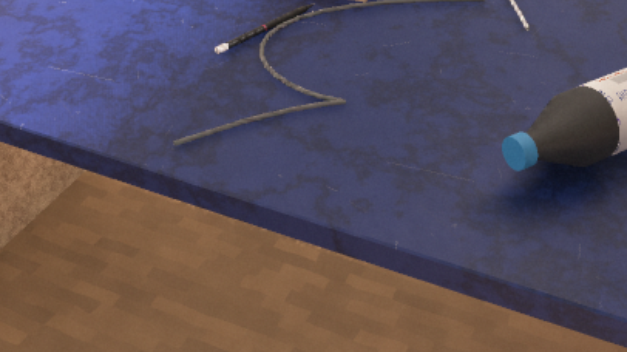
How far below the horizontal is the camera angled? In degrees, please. 41
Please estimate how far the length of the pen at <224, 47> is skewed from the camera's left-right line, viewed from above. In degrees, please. 43
